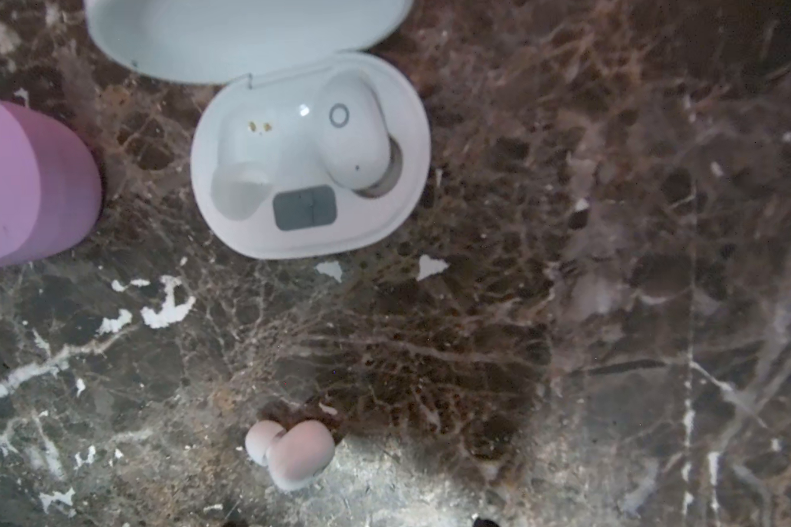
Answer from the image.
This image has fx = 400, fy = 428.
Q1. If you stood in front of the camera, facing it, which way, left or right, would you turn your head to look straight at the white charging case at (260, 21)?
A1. right

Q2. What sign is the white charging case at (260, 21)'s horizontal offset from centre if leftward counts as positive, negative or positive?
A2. positive

